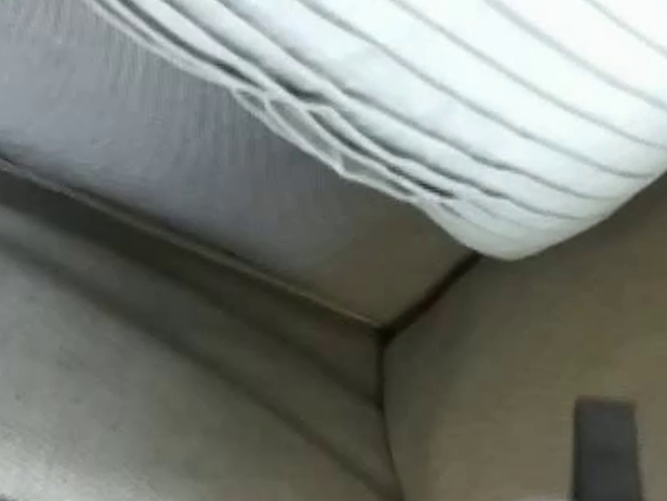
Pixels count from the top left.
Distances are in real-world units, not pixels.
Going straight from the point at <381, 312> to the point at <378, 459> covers 6.6 cm.
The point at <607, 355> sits 40.7 cm from the camera.
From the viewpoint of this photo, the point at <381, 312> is 51.0 cm away.
